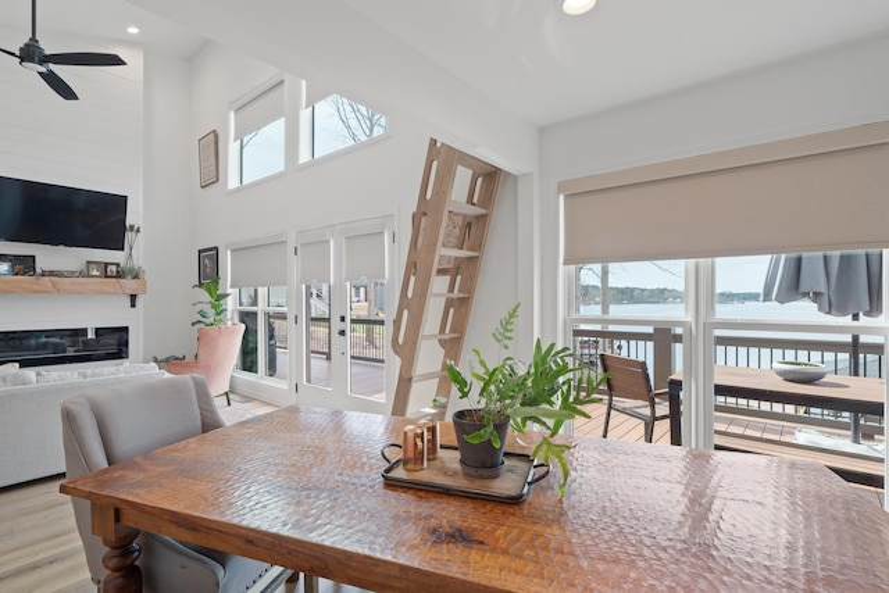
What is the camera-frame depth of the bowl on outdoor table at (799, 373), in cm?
227.9
